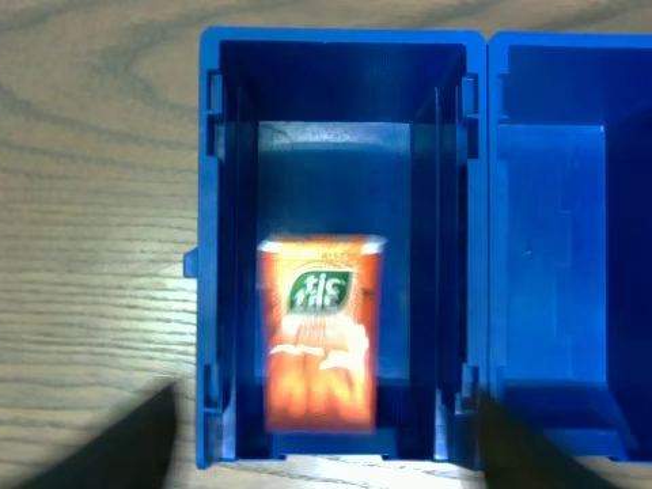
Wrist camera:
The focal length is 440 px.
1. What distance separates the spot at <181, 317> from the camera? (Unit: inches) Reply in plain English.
Relative to the camera, the spot at <181, 317> sits at a depth of 8.9 inches.
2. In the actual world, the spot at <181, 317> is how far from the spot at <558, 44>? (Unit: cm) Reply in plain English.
The Euclidean distance from the spot at <181, 317> to the spot at <558, 44> measures 20.2 centimetres.
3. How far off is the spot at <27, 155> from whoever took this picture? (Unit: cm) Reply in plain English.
In this image, the depth of the spot at <27, 155> is roughly 22.7 centimetres.
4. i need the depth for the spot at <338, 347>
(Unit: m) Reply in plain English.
Seen from the camera, the spot at <338, 347> lies at a depth of 0.173 metres.
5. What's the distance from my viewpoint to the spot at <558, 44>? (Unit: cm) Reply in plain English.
From the lens, the spot at <558, 44> is about 14.9 centimetres away.
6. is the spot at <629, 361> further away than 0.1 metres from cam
Yes
